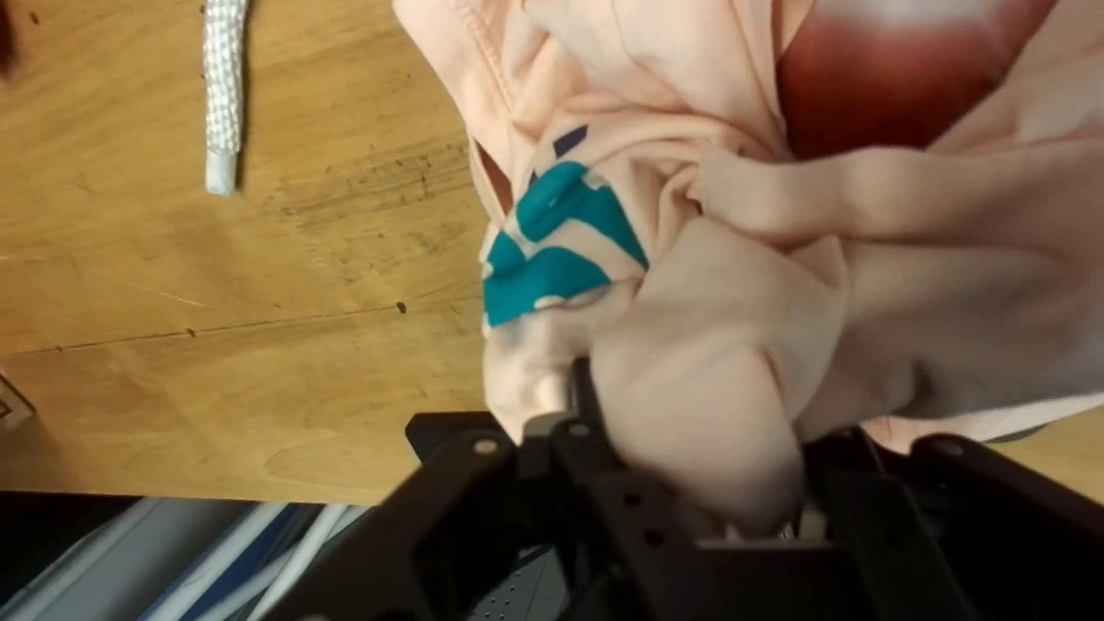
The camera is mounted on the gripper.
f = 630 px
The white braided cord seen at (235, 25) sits 23.8 cm from the camera.
